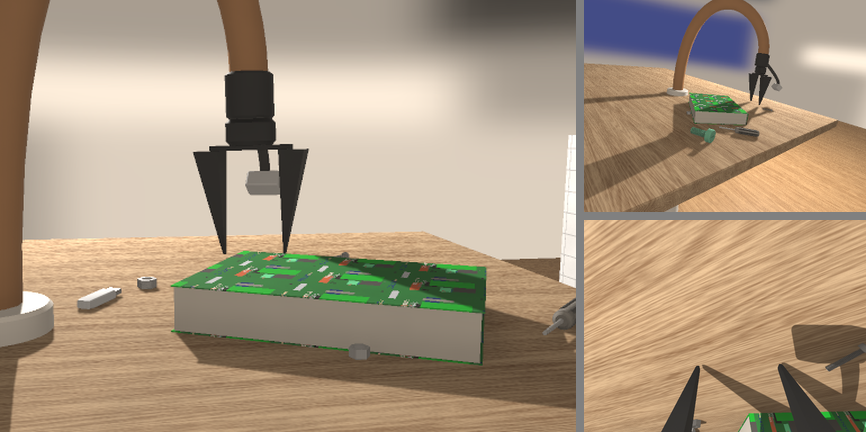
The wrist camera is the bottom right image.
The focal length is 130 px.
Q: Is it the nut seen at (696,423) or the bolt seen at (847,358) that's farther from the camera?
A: The nut.
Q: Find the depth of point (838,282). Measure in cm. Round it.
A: Looks like 7cm.
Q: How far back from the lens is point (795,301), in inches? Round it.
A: I'd say 3in.
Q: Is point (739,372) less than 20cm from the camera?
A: Yes.
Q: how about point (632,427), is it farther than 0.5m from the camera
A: No.
